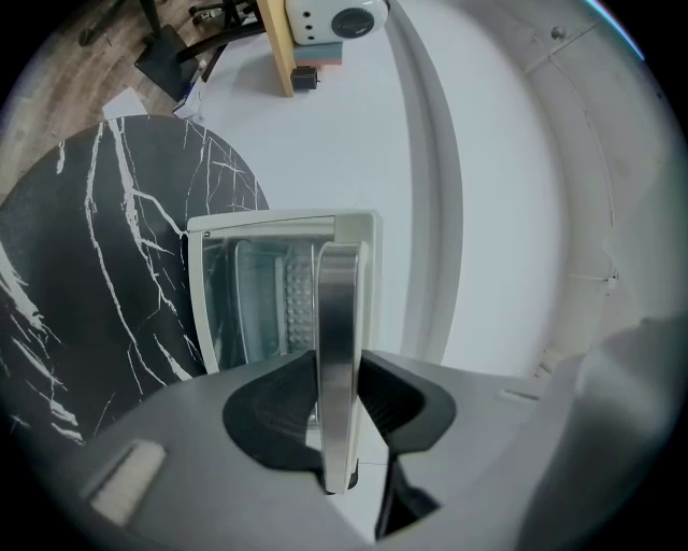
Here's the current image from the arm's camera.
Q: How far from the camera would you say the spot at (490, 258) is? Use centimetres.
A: approx. 59.9 centimetres
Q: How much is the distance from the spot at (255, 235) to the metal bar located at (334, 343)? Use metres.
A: approx. 0.152 metres
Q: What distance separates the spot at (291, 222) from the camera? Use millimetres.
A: approx. 167 millimetres
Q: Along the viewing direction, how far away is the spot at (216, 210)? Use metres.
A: approx. 0.244 metres
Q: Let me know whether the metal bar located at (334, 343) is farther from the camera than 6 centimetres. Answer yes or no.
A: yes
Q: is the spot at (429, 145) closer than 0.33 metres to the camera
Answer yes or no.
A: no
